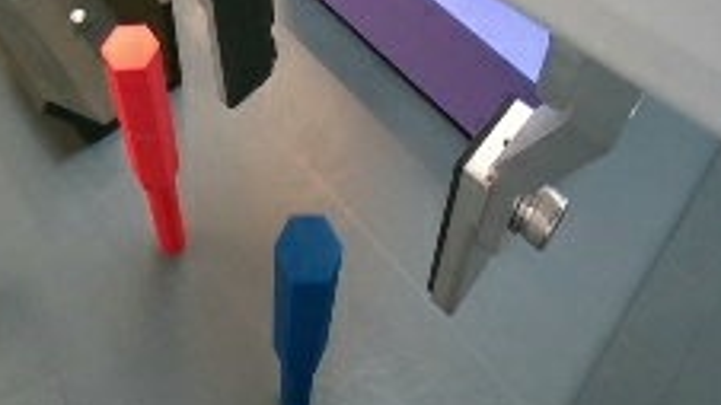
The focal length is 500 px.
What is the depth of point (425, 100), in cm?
34.2
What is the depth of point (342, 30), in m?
0.367
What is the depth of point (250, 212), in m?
0.292
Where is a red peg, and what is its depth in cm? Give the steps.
Location: (151, 135)
Endpoints: (126, 144), (173, 132)
Apparent size = sqrt((173 - 126)^2 + (144 - 132)^2) = 49 px
True size ≈ 2.0 cm
Depth = focal length * true size / apparent size = 500 * 2.0 / 49 = 20.4 cm
